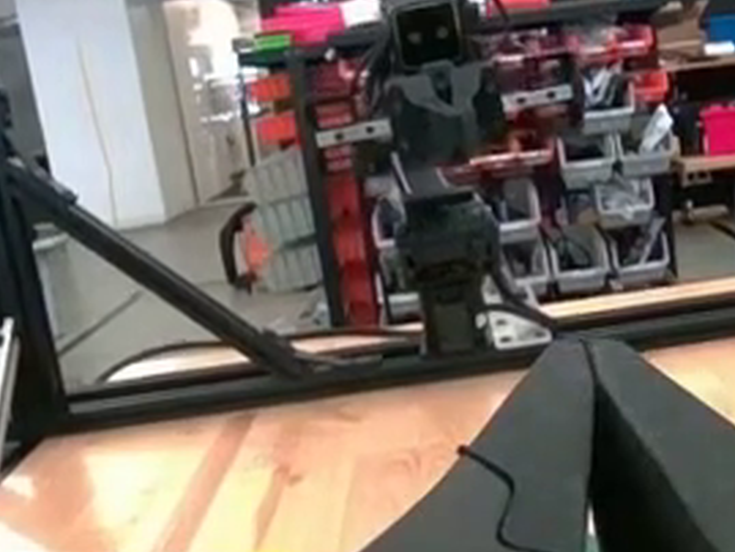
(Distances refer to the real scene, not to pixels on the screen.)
**Question:** how far is it the point at 558,263 to the point at 206,31
**Answer:** ~3.55 m.

**Question:** How far away from the viewer does the point at 66,1 sit?
**Answer:** ~5.32 m.

**Question:** How far do you reckon the point at 566,176 is from the point at 624,233?
**Answer:** ~0.24 m.

**Question:** Find the distance between the point at 203,168 and the point at 613,241.
**Answer:** ~3.52 m.

